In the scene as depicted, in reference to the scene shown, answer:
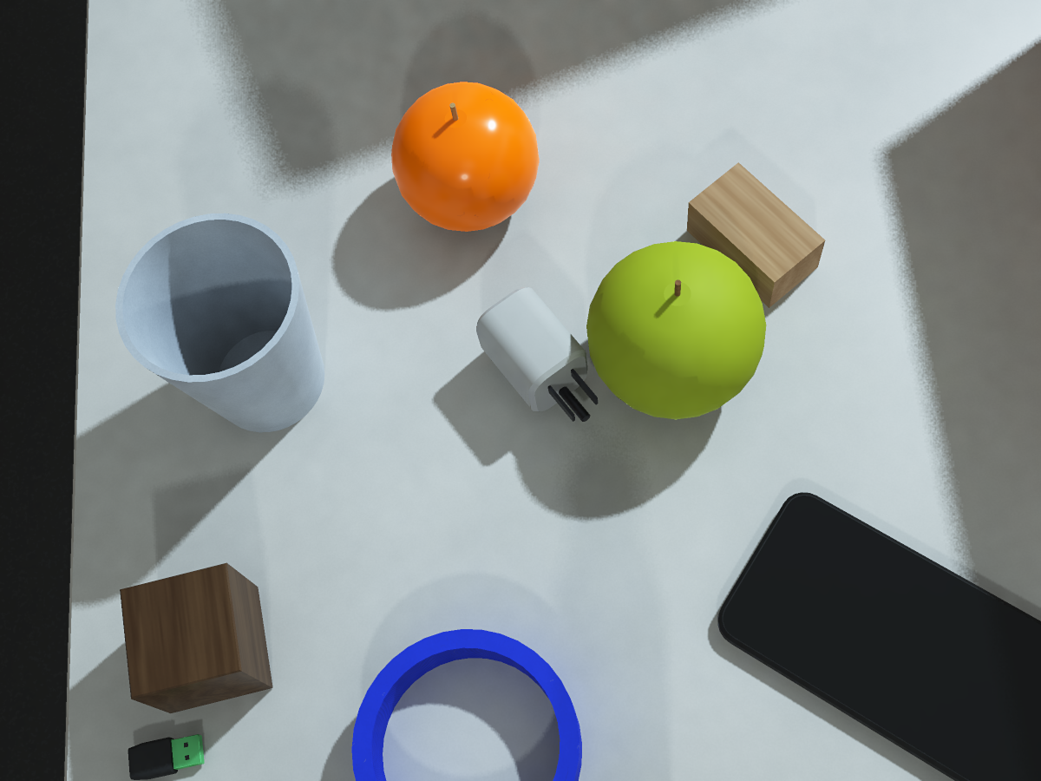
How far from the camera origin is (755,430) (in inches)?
21.71

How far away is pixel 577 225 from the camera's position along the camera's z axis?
599 mm

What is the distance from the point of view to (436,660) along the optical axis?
1.692 ft

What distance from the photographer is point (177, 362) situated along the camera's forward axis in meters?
0.541

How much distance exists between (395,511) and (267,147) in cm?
21.0

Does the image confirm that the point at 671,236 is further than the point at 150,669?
Yes

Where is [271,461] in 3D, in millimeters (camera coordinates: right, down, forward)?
(-115, 33, 568)

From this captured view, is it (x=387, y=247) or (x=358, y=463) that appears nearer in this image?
(x=358, y=463)

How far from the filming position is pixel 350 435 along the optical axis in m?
0.569

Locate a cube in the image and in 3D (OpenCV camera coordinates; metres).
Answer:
(194, 639), at (-0.131, 0.100, 0.493)

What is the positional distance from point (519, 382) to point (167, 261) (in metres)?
0.159

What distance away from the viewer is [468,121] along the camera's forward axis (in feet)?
1.809

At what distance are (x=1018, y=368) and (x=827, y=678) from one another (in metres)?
0.169

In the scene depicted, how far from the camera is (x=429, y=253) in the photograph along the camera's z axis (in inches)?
23.67

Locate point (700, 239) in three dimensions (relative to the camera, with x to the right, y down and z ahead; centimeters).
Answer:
(8.6, -7.2, 58.6)

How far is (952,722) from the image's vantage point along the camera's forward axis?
490 mm

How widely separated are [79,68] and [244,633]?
1175mm

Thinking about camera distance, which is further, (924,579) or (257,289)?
(257,289)

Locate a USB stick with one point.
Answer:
(165, 757)
